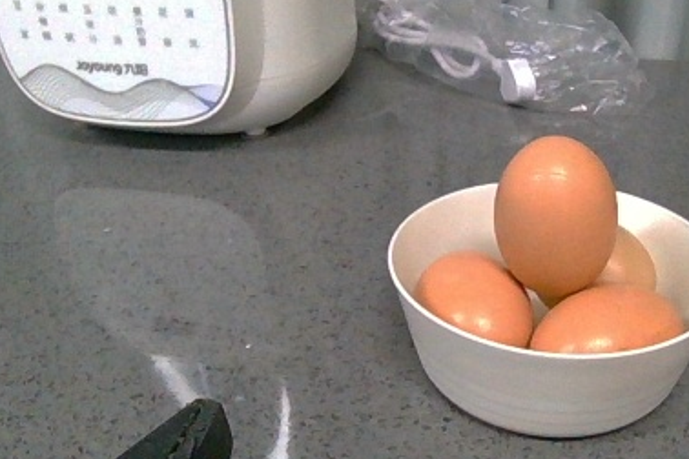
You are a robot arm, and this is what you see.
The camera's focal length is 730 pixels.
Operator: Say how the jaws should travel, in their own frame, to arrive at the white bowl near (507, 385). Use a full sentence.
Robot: The hand-frame displacement from the fingertips to the white bowl near (507, 385) is 0.4 inches to the right, 3.0 inches down and 3.9 inches forward.
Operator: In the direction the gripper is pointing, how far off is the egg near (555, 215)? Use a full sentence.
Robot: The forward offset of the egg near (555, 215) from the gripper's fingertips along the gripper's axis is 5.3 inches.
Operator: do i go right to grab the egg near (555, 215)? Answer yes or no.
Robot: Yes
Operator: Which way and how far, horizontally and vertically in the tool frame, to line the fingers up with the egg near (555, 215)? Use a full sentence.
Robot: The in-plane displacement from the gripper axis to the egg near (555, 215) amounts to 1.0 inches to the right and 1.4 inches down.
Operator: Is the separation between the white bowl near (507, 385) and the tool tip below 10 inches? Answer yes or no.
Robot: Yes
